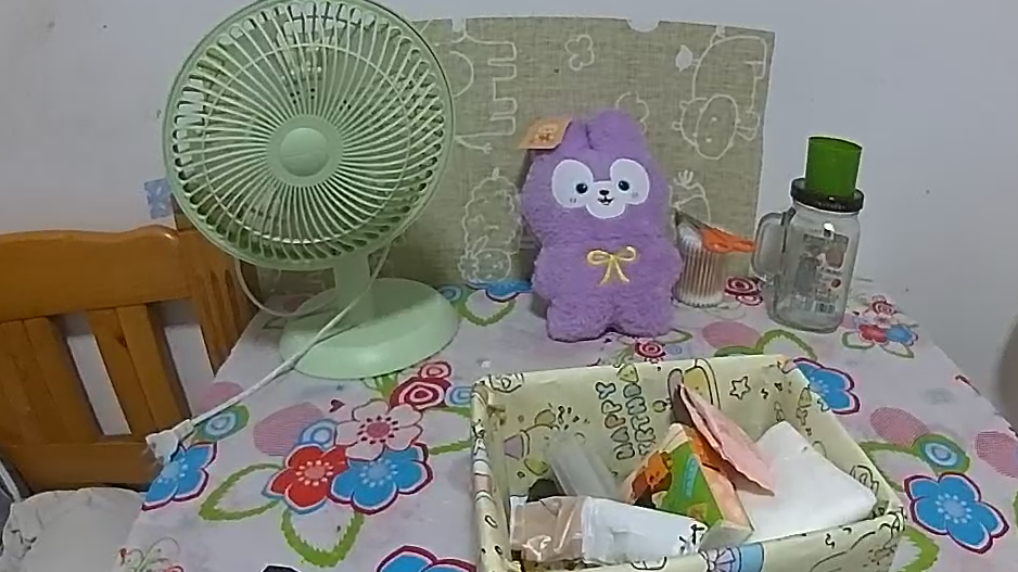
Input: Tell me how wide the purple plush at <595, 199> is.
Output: Best guess: 12.5 centimeters.
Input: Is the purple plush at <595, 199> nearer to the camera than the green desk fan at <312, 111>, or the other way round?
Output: Pretty sure it's the green desk fan.
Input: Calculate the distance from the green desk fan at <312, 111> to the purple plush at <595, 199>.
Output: About 27.4 centimeters apart.
